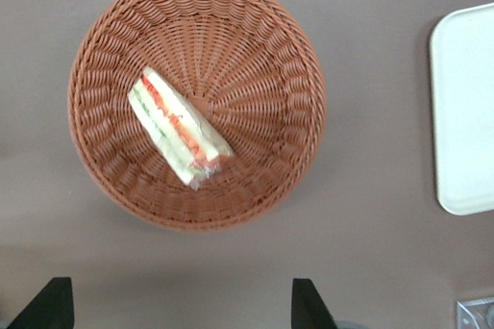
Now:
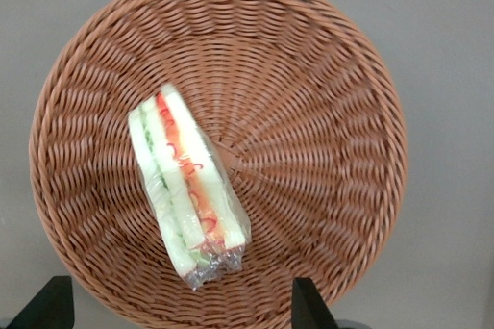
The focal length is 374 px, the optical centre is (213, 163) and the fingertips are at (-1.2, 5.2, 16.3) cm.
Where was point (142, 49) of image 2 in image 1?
[122, 48]
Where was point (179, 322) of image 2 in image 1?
[203, 222]
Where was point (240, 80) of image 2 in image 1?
[195, 48]
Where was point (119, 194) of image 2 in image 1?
[139, 151]
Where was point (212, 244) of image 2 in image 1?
[199, 160]
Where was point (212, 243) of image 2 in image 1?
[199, 160]
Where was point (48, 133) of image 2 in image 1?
[81, 124]
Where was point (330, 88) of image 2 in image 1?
[259, 34]
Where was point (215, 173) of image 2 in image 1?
[191, 118]
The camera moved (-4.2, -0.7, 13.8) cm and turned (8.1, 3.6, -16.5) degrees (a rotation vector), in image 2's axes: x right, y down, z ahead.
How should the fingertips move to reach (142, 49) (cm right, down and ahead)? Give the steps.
Match in image 1: (122, 48)
Lens distortion: small
Corrected for the turn = (122, 48) rotated by (-8.1, -3.6, 16.5) degrees = (129, 78)
Disparity in y = 78 - 49 = 29 px
Pixels from centre = 78 - 163 = -85 px
Depth = (focal length * move down - pixels from centre * move ahead) / disparity = (374 * (-0.7) - (-85) * 13.8) / 29 = (-261.8 - (-1173)) / 29 = 911.2 / 29 = 31.4 cm
Right of the camera = (x - centre x) * depth / focal length = (142 - 213) * 31.4 / 374 = -6.0 cm
Down from the camera = (y - centre y) * depth / focal length = (49 - 163) * 31.4 / 374 = -9.6 cm
From the fingertips = (right, down, depth) - fingertips = (-6.0, -9.6, 31.4) - (-1.2, 5.2, 16.3) = (-4.8, -14.8, 15.1) cm
If I closed now, would that point be between the fingertips? no
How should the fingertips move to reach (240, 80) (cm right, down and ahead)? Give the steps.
Match in image 1: (195, 48)
Lens distortion: small
Corrected for the turn = (195, 48) rotated by (-8.1, -3.6, 16.5) degrees = (198, 99)
Disparity in x = 198 - 240 = -42 px
Pixels from centre = 198 - 213 = -15 px
Depth = (focal length * move right - pixels from centre * move ahead) / disparity = (374 * (-4.2) - (-15) * 13.8) / (-42) = (-1570.8 - (-207)) / (-42) = -1363.8 / (-42) = 32.5 cm
Right of the camera = (x - centre x) * depth / focal length = (240 - 213) * 32.5 / 374 = 2.3 cm
Down from the camera = (y - centre y) * depth / focal length = (80 - 163) * 32.5 / 374 = -7.2 cm
From the fingertips = (right, down, depth) - fingertips = (2.3, -7.2, 32.5) - (-1.2, 5.2, 16.3) = (3.5, -12.4, 16.2) cm
If I closed now, would that point be between the fingertips? no
